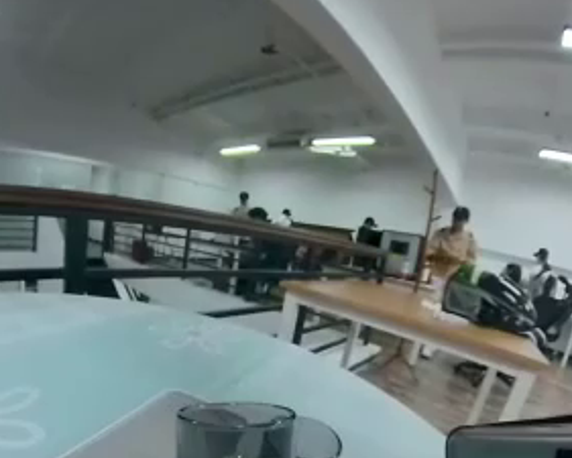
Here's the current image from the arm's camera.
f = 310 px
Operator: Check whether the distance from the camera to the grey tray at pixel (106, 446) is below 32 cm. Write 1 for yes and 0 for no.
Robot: 1
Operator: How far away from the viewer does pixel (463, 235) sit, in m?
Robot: roughly 3.180 m
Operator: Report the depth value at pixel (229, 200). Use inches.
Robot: roughly 256.7 in
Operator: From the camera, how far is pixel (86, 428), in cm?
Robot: roughly 18.7 cm
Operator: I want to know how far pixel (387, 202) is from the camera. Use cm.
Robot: roughly 570.1 cm
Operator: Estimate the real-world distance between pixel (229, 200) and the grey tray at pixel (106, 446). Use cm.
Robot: roughly 649.6 cm
